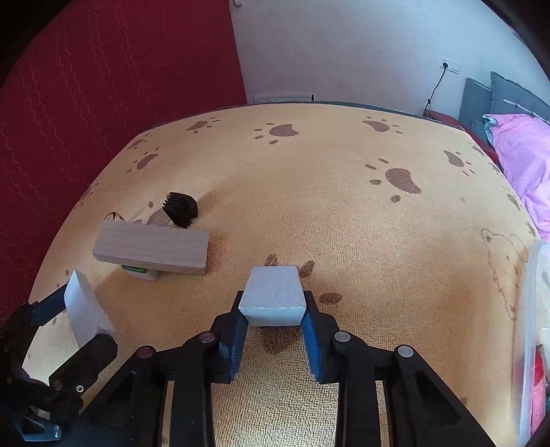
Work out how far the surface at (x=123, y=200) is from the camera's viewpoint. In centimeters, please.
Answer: I'd say 22.2 cm.
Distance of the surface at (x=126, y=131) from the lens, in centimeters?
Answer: The depth is 37.0 cm.
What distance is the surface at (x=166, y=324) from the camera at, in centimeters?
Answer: Its depth is about 12.6 cm.
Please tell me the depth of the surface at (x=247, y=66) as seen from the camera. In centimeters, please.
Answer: 101.9 cm.
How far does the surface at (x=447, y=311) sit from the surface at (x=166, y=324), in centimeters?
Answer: Around 19.7 cm.
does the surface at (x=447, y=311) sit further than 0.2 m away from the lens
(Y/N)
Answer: N
